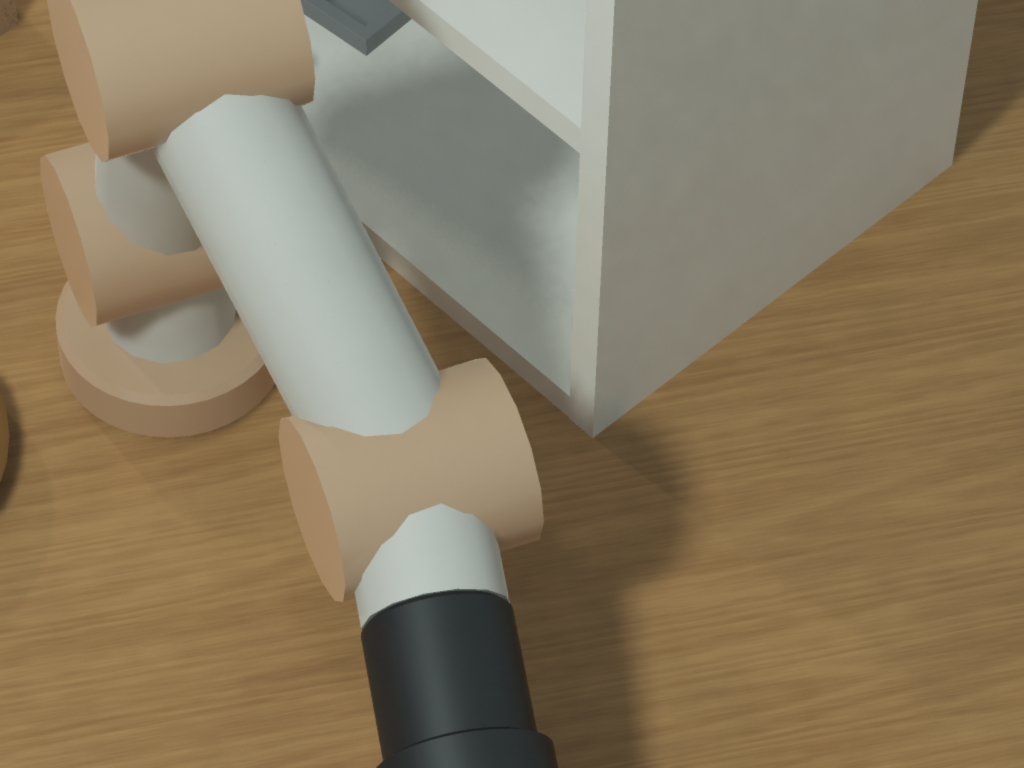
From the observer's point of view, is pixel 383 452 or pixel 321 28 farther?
pixel 321 28

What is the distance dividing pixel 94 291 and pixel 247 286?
171 millimetres

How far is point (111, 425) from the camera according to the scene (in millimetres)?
2032

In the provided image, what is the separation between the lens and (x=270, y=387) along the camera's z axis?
204.1 cm

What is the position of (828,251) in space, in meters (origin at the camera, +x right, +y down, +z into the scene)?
(0.171, -0.072, 2.102)

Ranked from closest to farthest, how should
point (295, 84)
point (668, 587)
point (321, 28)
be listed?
1. point (295, 84)
2. point (668, 587)
3. point (321, 28)

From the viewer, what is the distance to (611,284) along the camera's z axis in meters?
1.939

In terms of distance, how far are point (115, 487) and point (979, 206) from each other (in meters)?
0.500

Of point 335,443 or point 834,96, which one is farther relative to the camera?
point 834,96

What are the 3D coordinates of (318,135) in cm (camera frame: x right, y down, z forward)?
(-10.6, -13.6, 213.3)

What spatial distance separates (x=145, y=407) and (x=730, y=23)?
14.76 inches

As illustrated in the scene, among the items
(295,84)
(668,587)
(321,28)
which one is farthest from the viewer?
(321,28)

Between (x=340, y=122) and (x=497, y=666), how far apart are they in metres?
0.471

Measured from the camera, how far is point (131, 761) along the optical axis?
190.7 cm

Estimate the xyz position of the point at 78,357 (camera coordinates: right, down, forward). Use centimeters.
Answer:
(-22.5, -1.4, 201.5)

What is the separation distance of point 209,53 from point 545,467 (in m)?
0.370

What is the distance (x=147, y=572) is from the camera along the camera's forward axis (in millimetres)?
1976

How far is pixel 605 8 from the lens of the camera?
177.7 centimetres

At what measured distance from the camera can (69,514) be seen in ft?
6.552

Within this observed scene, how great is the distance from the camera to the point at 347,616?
196.1 cm

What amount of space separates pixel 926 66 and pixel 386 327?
403mm

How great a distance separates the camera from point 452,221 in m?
2.096

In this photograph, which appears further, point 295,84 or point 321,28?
point 321,28
